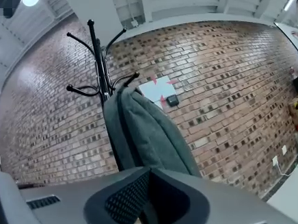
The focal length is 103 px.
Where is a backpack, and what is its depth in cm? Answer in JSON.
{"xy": [148, 134], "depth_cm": 16.2}
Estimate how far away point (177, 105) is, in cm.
88.0
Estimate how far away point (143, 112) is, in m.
0.18
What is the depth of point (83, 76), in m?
1.05
